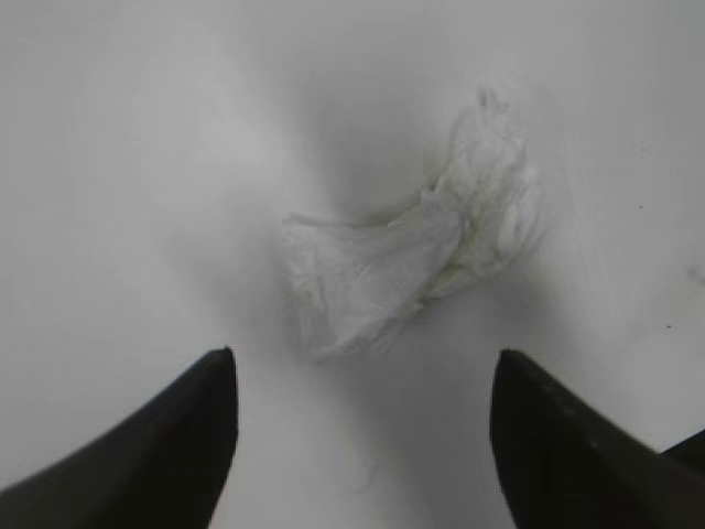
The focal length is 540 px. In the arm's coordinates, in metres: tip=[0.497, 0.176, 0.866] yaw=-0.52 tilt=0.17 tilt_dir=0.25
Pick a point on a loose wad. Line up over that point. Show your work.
Loose wad: pixel (413, 254)
Spot straight below the gripper: (335, 282)
Gap right in the picture: about 0.030 m
Gap up in the picture: about 0.010 m
Picture right, in the arm's axes = (cos(yaw), sin(yaw)) = (cos(-0.52), sin(-0.52)) = (0.868, -0.497)
Picture up, in the arm's axes = (-sin(yaw), cos(yaw)) = (0.497, 0.868)
Move = gap right * picture right + gap up * picture up = 0.030 * (0.868, -0.497) + 0.010 * (0.497, 0.868) = (0.031, -0.006) m
Goal = tip + move = (0.497, 0.176) + (0.031, -0.006) = (0.528, 0.170) m
Distance to move = sqrt(0.031^2 + (-0.006)^2) = 0.032 m
Lined up already (within 0.02 m)? 0.032 >= 0.02, so no
